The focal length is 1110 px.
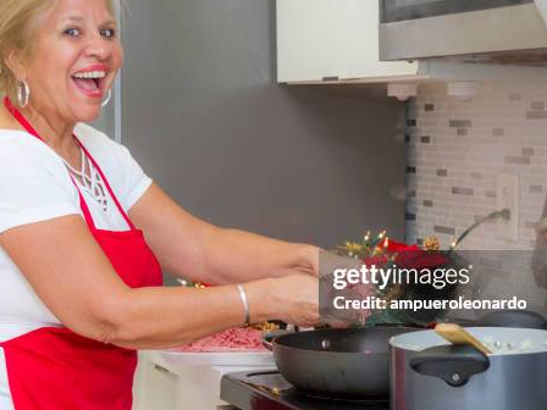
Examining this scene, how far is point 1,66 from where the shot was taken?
188cm

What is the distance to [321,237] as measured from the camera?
2708mm

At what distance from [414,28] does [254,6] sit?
708 mm

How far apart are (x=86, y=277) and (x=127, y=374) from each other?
34 cm

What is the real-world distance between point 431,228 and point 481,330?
100cm

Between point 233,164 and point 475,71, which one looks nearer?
point 475,71

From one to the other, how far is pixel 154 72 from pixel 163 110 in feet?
0.29

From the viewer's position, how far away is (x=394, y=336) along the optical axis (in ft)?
5.92

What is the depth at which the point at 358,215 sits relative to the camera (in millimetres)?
2739

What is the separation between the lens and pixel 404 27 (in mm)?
2027

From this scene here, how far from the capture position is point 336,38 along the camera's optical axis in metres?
2.36

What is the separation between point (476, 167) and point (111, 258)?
0.96 meters

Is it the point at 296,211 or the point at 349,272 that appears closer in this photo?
the point at 349,272

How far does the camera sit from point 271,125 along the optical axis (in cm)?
265

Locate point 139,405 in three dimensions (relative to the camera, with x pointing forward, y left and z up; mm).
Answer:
(2519, 302, -454)

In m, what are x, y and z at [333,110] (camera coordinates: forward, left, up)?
(2.70, -0.15, 0.23)

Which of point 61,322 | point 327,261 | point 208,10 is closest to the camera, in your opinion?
point 61,322

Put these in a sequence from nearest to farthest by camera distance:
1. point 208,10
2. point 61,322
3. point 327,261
point 61,322, point 327,261, point 208,10

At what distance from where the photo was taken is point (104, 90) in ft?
6.27

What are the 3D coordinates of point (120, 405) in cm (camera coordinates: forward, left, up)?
(192, 26, -35)

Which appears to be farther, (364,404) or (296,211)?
(296,211)

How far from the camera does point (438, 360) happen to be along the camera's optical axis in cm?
144

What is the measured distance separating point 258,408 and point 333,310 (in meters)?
0.21
